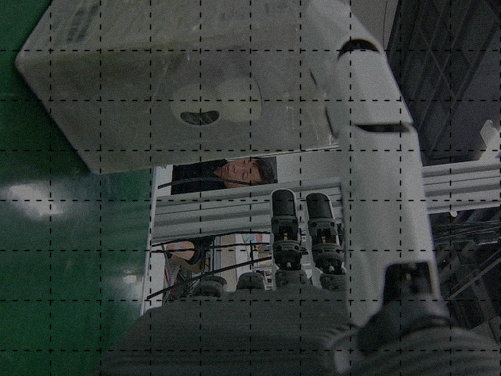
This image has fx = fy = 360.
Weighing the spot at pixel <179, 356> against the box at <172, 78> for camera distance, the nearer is the spot at pixel <179, 356>.
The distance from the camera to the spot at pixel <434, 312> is 0.062 m.
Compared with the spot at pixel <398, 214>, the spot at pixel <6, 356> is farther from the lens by 0.081 m.
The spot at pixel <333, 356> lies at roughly 0.072 m from the camera.
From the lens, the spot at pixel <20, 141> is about 0.173 m away.
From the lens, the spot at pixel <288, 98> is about 0.174 m away.
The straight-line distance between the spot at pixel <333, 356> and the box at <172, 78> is 0.135 m.
